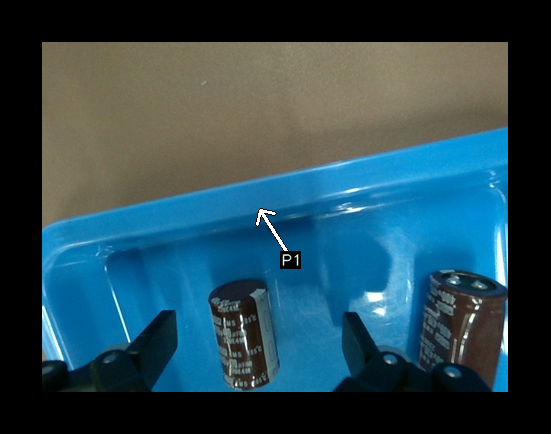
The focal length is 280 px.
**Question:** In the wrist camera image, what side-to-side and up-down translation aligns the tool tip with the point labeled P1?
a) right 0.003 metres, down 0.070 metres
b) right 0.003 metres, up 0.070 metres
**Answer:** b

